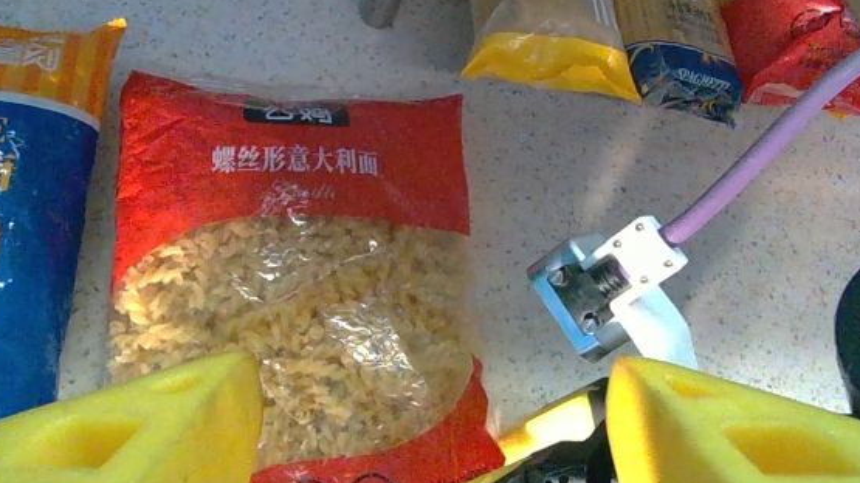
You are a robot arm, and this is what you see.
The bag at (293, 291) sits 17.5 cm from the gripper's fingertips.
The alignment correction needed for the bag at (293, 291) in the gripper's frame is 6.0 cm left and 9.2 cm down.
